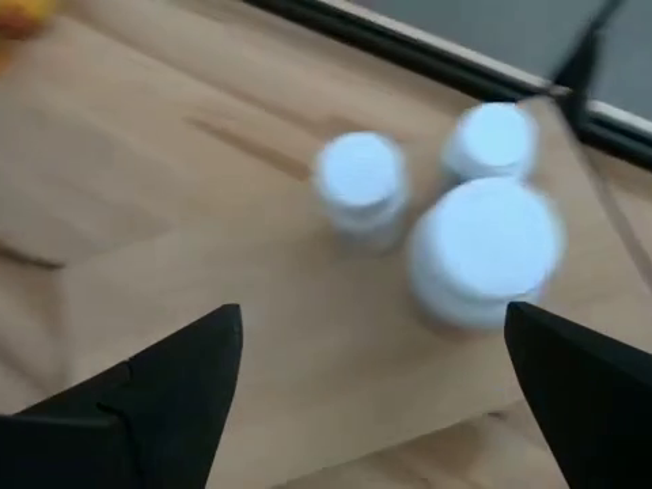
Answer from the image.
Input: Could you estimate how far the spot at (314, 90) is from the camera? Use a full sentence.
Output: The camera sees the spot at (314, 90) at a depth of 40.9cm.
Input: Judging from the image, how far is the spot at (30, 136) from the spot at (94, 242)? Use a full sentence.
Output: The distance from the spot at (30, 136) to the spot at (94, 242) is 14.2cm.
Input: What's the distance from my viewpoint to the spot at (94, 242)? Use a full sentence.
Output: The camera is separated from the spot at (94, 242) by 39.9cm.
Input: Please tell me the depth of the spot at (433, 52) as seen from the camera. Use a full sentence.
Output: The camera's distance to the spot at (433, 52) comes out to 39.6cm.
